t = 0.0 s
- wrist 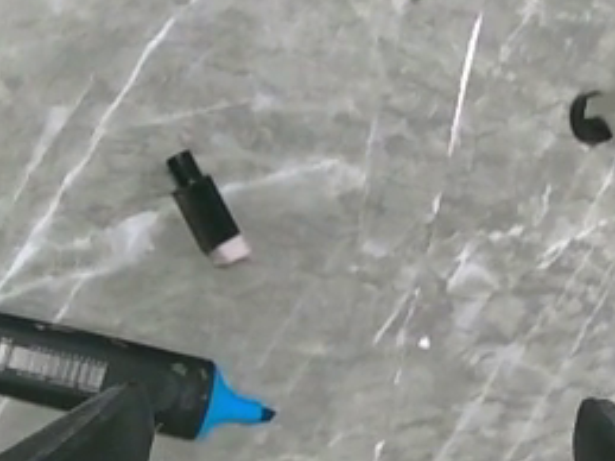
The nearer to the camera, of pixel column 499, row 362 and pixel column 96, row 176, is pixel column 96, row 176.
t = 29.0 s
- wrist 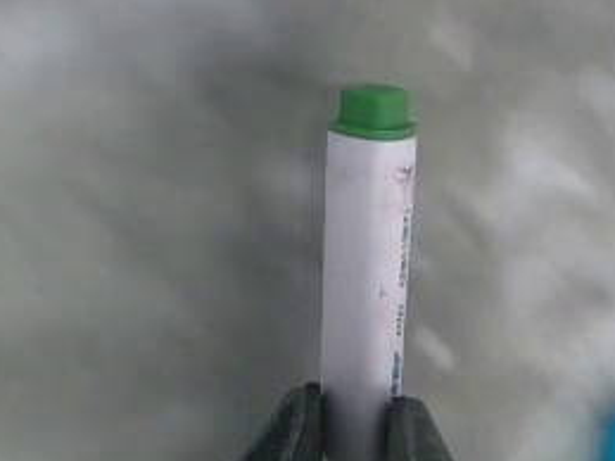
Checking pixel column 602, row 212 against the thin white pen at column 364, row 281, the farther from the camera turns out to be pixel column 602, row 212.
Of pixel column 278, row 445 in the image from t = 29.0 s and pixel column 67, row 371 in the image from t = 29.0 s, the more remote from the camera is pixel column 67, row 371 in the image from t = 29.0 s.
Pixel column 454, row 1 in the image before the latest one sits 38.5cm from the camera.
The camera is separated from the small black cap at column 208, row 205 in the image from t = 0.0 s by 32.0cm.
